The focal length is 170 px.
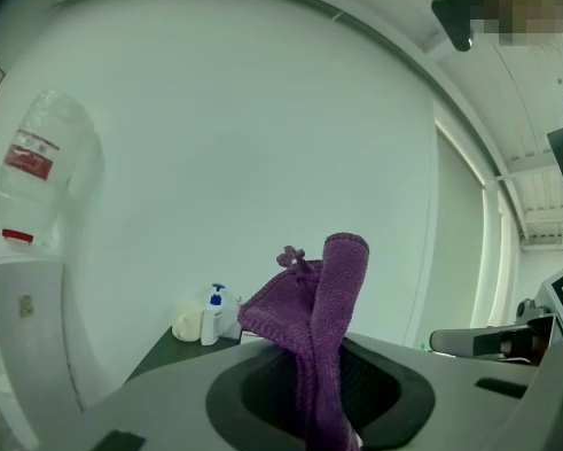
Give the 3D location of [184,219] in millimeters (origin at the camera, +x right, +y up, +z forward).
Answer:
(-300, 22, 512)

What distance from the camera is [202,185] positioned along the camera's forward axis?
0.535m

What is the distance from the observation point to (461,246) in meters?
1.102

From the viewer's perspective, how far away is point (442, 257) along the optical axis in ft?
3.290

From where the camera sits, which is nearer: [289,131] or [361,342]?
[361,342]

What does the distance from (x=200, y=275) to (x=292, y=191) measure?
41.1cm

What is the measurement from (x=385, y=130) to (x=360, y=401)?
3.395ft

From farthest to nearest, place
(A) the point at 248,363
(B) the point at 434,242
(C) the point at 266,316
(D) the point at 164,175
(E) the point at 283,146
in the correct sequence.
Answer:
(B) the point at 434,242 > (E) the point at 283,146 > (D) the point at 164,175 > (C) the point at 266,316 > (A) the point at 248,363

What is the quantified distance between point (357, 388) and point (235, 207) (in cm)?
54.6

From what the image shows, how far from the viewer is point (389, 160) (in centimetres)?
72.9

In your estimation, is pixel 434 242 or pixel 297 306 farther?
pixel 434 242

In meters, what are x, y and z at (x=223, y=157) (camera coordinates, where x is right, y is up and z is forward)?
(-0.194, 0.223, 0.557)

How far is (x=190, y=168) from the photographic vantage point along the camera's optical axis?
53.0 cm

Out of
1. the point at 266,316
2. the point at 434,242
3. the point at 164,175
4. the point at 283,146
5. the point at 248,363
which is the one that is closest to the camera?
the point at 248,363

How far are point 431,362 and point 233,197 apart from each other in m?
0.574

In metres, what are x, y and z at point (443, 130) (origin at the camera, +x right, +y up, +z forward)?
(1.497, 0.989, 1.152)

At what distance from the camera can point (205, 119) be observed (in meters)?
0.552

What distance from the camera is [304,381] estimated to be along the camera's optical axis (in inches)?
2.89

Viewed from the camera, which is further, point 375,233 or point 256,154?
point 375,233

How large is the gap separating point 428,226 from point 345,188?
1.895 feet

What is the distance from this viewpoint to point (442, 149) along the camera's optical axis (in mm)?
1154

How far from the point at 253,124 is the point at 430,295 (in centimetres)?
152.6

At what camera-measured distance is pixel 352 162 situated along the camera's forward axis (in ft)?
2.211
